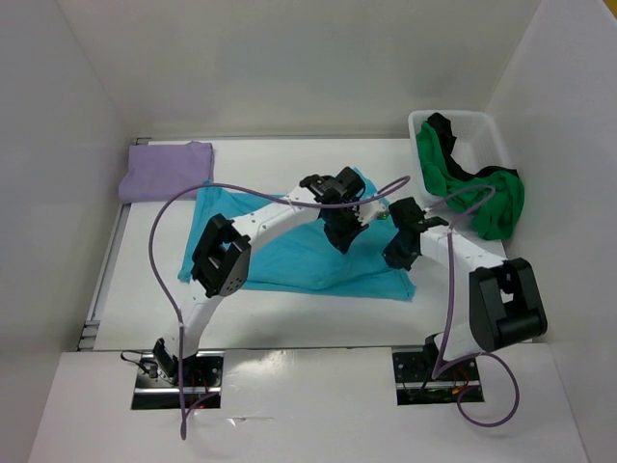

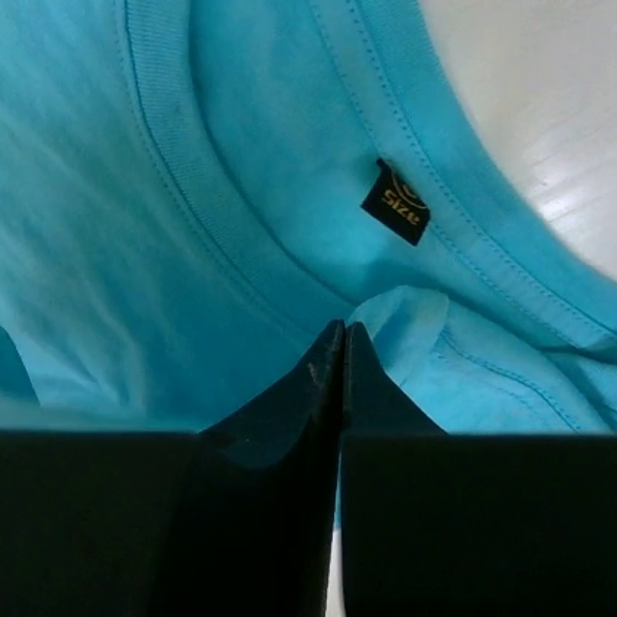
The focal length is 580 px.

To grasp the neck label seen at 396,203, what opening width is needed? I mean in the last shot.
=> 1.6 centimetres
